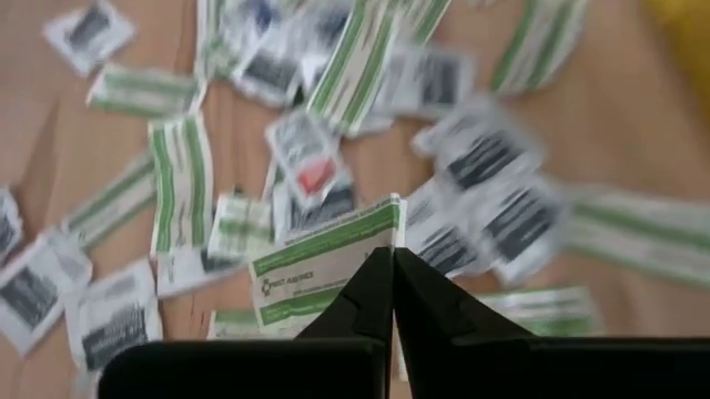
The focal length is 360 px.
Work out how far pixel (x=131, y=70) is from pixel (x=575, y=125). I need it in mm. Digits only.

289

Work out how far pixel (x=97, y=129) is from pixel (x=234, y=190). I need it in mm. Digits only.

118

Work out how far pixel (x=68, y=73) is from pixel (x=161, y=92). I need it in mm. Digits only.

87

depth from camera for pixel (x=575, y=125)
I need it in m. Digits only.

0.188

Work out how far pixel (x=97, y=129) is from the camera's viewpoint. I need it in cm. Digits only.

23.8

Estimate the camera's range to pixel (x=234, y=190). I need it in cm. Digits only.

20.5

